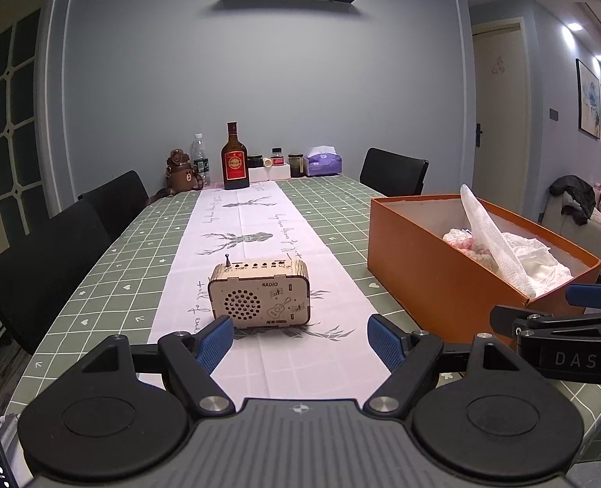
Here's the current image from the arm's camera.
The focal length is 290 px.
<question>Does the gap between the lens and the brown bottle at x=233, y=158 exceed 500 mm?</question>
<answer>Yes.</answer>
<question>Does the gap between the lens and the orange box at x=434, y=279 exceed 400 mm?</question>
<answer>No.</answer>
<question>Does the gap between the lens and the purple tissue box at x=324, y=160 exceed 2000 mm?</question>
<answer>No.</answer>
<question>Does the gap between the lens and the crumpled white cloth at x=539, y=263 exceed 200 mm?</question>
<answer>Yes.</answer>
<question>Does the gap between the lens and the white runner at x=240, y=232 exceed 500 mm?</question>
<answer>Yes.</answer>
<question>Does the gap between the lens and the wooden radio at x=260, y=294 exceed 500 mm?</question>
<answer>No.</answer>
